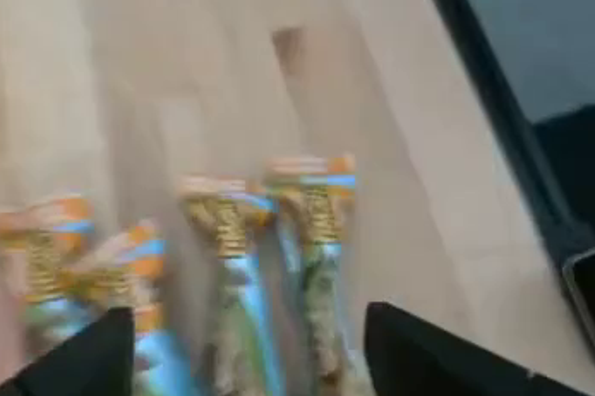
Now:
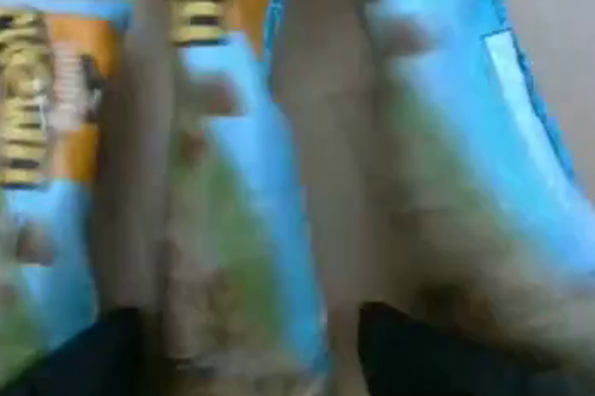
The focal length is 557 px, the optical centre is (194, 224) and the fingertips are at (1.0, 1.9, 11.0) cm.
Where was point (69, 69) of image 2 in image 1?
[139, 284]
